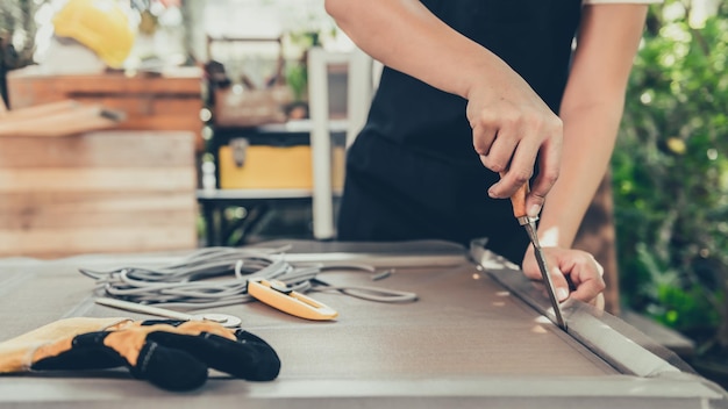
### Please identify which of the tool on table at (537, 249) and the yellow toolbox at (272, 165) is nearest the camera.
The tool on table

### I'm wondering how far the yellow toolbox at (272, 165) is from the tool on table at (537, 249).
Around 1.96 m

